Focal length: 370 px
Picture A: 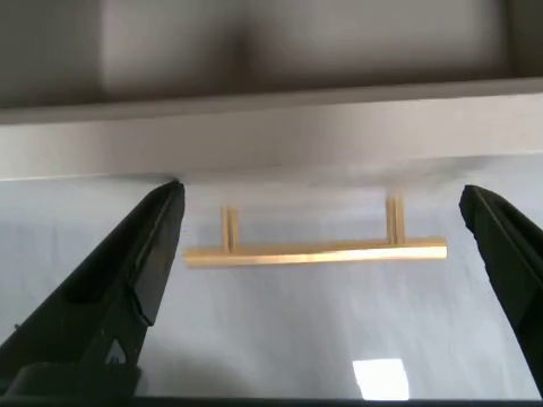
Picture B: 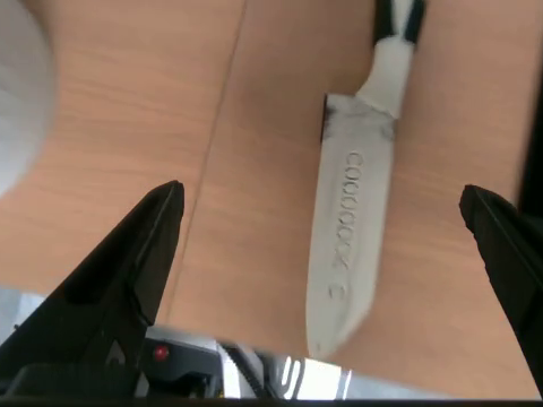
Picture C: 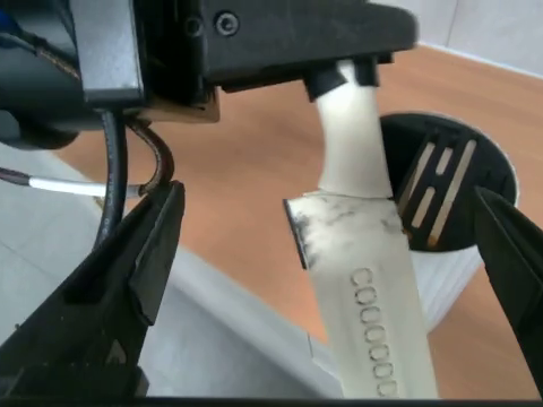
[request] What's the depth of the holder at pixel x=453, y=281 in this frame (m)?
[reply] approximately 0.264m
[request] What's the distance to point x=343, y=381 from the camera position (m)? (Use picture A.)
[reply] approximately 0.283m
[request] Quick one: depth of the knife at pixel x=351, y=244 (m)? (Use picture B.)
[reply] approximately 0.225m
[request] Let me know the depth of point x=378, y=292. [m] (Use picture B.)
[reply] approximately 0.233m
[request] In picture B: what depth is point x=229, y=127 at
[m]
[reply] approximately 0.255m
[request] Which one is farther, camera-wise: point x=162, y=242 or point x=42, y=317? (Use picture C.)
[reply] point x=162, y=242
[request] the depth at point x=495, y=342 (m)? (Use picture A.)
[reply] approximately 0.272m
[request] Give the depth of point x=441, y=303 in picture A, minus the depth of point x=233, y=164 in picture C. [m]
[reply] -0.354m
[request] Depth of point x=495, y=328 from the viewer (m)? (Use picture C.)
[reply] approximately 0.403m
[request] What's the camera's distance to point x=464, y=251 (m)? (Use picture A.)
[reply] approximately 0.283m
